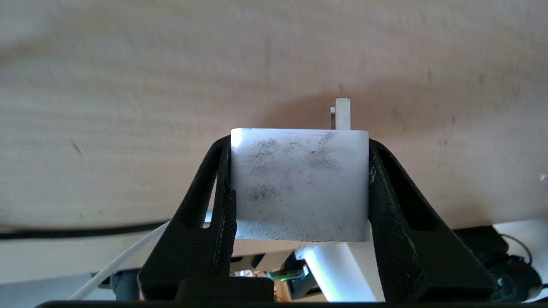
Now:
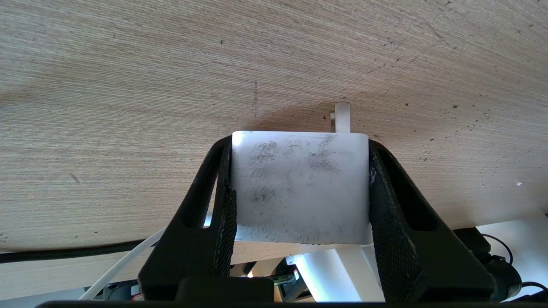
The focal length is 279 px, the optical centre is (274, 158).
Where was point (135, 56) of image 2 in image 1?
out of view
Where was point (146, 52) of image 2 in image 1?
out of view
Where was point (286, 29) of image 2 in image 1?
out of view
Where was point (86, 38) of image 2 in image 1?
out of view
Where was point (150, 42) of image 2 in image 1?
out of view
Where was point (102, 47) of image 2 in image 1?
out of view
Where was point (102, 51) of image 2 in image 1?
out of view
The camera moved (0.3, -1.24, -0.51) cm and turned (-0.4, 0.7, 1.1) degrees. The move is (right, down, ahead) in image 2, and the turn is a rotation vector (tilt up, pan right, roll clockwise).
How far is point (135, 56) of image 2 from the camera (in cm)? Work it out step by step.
Same point in image 1: out of view, so can't triangulate
Depth ≈ 8.4 cm
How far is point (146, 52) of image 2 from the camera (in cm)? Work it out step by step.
Same point in image 1: out of view, so can't triangulate
Depth ≈ 8.5 cm
